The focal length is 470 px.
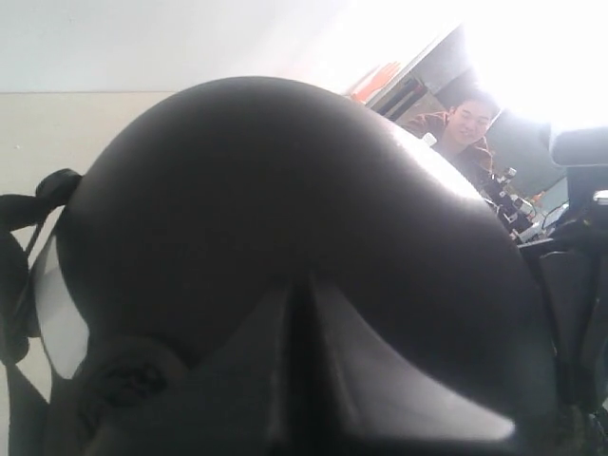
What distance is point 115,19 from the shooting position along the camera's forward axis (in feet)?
2.127

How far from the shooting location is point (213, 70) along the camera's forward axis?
962 millimetres

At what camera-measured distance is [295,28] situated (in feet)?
3.421

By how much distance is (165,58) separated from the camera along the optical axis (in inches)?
31.97

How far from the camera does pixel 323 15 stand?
108.4cm

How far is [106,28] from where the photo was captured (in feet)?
2.147
